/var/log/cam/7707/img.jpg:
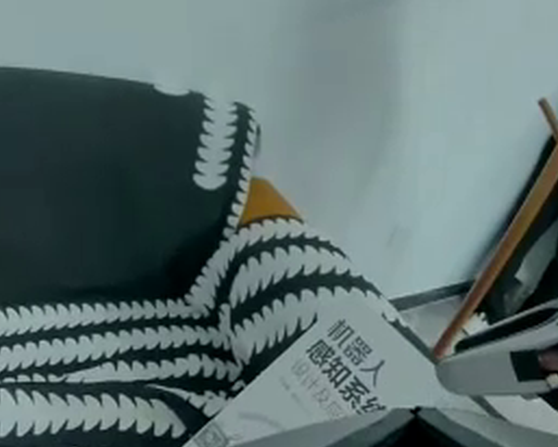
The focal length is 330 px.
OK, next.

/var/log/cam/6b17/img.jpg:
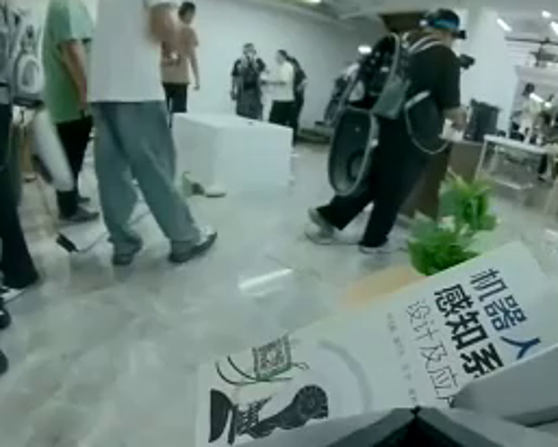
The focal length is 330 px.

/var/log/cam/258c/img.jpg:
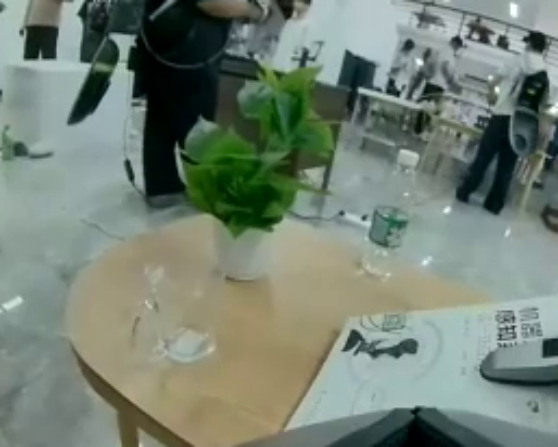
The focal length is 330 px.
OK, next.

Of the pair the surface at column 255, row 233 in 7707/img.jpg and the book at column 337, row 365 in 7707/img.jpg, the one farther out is the surface at column 255, row 233 in 7707/img.jpg.
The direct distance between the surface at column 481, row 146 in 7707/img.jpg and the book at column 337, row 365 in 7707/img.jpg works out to 83.3 centimetres.
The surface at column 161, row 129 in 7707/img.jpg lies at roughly 44.1 centimetres from the camera.
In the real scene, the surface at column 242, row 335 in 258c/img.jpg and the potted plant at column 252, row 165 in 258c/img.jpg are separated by 21.7 centimetres, point to point.
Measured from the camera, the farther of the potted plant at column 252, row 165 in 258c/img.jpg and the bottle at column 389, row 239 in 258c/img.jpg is the bottle.
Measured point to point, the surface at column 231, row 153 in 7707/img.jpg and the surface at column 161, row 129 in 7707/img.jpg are 9.7 centimetres apart.
